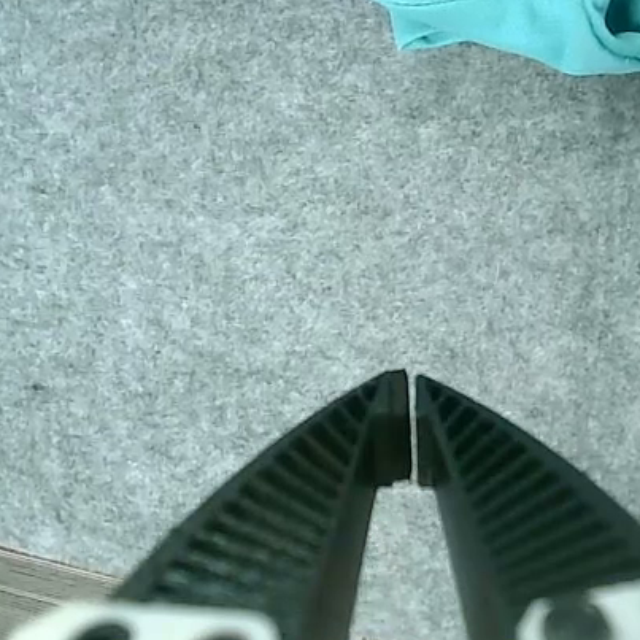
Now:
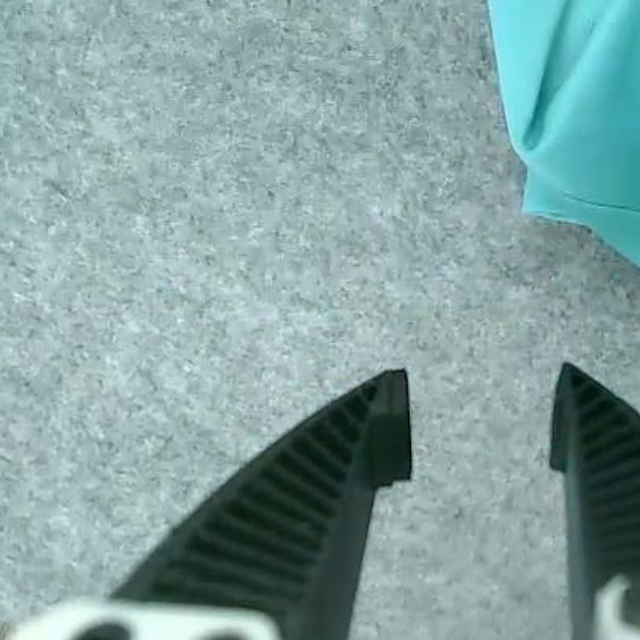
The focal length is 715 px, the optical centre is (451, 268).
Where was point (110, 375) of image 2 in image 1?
[129, 333]
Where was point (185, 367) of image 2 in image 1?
[183, 305]
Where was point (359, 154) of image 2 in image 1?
[253, 61]
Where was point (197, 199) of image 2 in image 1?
[142, 154]
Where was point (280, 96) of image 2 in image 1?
[174, 38]
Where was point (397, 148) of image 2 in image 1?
[281, 42]
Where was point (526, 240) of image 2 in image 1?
[417, 78]
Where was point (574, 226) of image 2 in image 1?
[453, 46]
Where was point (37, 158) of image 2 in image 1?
[15, 170]
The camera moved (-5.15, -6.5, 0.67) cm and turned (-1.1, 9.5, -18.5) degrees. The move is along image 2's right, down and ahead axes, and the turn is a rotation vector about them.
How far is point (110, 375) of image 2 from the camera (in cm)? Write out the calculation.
Match in image 1: (129, 333)
Lens distortion: small
With the camera's turn undone = (129, 333) rotated by (1.1, -9.5, 18.5) degrees = (-27, 189)
Shift in y = 189 - 375 = -186 px
Pixels from centre = 189 - 268 = -79 px
Depth = (focal length × move down - pixels from centre × move ahead) / shift = (715 × (-6.5) - (-79) × 0.67) / (-186) = (-4647.5 - (-52.93)) / (-186) = -4594.57 / (-186) = 24.7 cm
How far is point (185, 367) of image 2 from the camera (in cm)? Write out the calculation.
Match in image 1: (183, 305)
Lens distortion: small
With the camera's turn undone = (183, 305) rotated by (1.1, -9.5, 18.5) degrees = (44, 180)
Shift in y = 180 - 367 = -187 px
Pixels from centre = 180 - 268 = -88 px
Depth = (focal length × move down - pixels from centre × move ahead) / shift = (715 × (-6.5) - (-88) × 0.67) / (-187) = (-4647.5 - (-58.96)) / (-187) = -4588.54 / (-187) = 24.5 cm
